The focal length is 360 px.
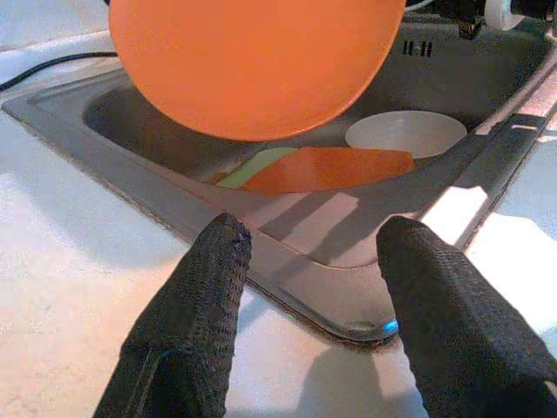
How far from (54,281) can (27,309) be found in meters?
0.01

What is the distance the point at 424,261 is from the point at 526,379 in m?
0.03

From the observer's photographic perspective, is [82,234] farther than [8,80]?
No

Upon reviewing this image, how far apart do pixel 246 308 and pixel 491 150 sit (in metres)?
0.15

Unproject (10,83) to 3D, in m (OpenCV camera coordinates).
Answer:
(-0.294, -0.142, 0.376)

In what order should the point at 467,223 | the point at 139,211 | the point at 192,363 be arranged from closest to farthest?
the point at 192,363 → the point at 467,223 → the point at 139,211

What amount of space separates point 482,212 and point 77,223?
7.43 inches

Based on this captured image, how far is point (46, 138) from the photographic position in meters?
0.26

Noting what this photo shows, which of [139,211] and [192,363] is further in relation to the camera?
[139,211]

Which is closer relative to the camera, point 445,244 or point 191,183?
point 445,244

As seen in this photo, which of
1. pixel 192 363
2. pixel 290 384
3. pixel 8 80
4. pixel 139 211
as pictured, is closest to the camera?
pixel 192 363

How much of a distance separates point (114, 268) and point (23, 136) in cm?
20.0

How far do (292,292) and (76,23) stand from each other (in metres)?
0.47

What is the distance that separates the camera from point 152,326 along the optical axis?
62 mm

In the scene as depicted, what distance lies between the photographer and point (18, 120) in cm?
30.2

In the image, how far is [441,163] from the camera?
179 millimetres

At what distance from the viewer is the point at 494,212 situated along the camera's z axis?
0.498 feet

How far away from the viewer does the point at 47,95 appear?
34.2 centimetres

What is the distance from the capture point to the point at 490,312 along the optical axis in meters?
0.06

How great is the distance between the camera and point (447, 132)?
0.49m

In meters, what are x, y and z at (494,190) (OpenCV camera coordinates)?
(0.096, -0.011, 0.158)

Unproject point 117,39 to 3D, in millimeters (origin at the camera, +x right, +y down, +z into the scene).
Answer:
(-120, -127, 251)

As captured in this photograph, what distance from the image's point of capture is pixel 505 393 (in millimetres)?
53
